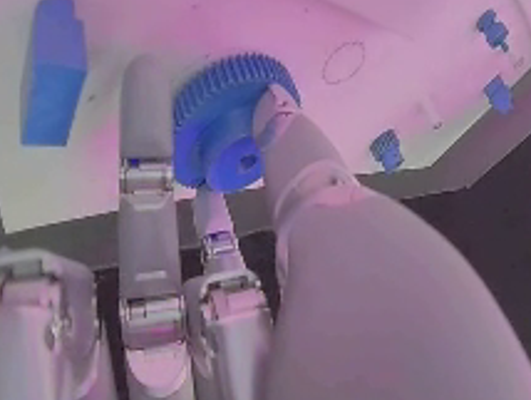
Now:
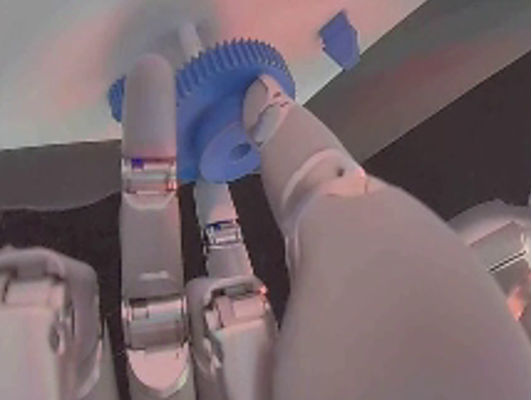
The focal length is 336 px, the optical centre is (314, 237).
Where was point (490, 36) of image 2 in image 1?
out of view
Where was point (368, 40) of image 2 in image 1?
[507, 89]
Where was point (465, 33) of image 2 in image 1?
out of view
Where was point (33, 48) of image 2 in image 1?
[356, 114]
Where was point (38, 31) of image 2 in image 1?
[364, 104]
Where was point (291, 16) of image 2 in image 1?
[473, 84]
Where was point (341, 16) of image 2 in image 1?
[498, 78]
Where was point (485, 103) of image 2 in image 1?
out of view
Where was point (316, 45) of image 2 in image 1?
[479, 99]
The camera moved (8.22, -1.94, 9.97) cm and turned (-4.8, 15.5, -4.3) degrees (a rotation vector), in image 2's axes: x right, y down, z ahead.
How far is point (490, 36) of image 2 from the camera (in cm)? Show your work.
Match in image 1: out of view, so can't triangulate
Depth by eye ≈ 34.6 cm
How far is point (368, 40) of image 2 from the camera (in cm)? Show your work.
Match in image 1: (507, 89)
Lens distortion: too large to triangulate
Depth by eye ≈ 23.6 cm
